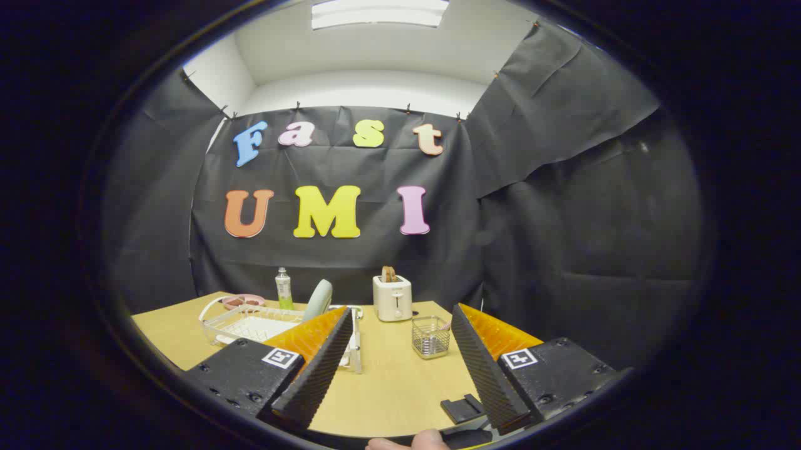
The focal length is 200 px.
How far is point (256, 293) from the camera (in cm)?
79.7
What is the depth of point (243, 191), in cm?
84.8
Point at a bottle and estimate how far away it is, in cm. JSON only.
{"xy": [284, 289], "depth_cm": 64.5}
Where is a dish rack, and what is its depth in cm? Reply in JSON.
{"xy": [251, 324], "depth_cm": 42.8}
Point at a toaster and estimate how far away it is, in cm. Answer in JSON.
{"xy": [391, 299], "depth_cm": 65.5}
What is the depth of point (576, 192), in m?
0.492
